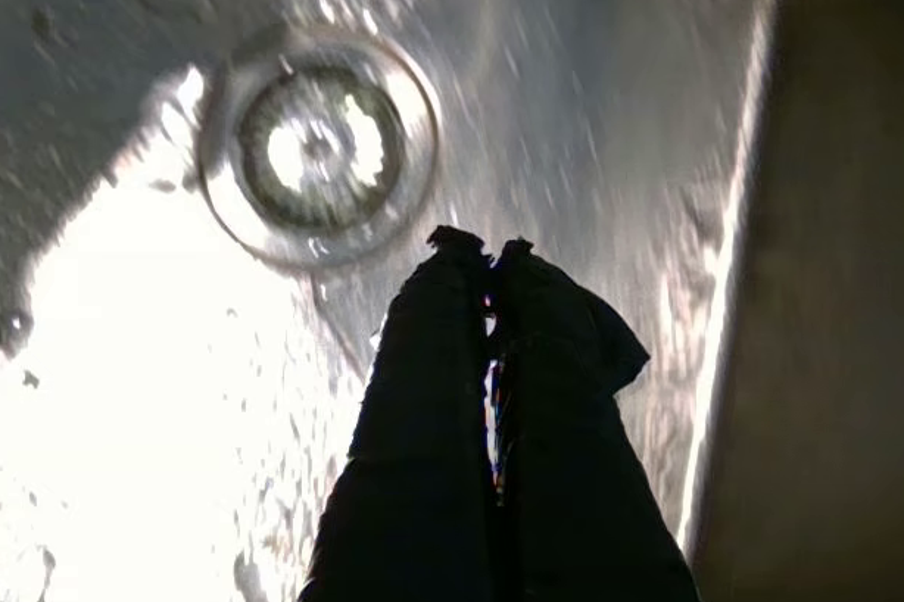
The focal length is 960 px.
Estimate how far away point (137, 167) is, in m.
0.45
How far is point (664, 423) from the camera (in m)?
0.56
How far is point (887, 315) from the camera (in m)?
0.44
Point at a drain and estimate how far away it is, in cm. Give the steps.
Pixel: (321, 125)
Edge pixels: (314, 266), (326, 30)
Span in pixels = √((326 - 314)² + (266 - 30)²) = 236 px
True span ≈ 11.4 cm
Depth = focal length × true span / span in pixels = 960 × 11.4 / 236 = 46.4 cm
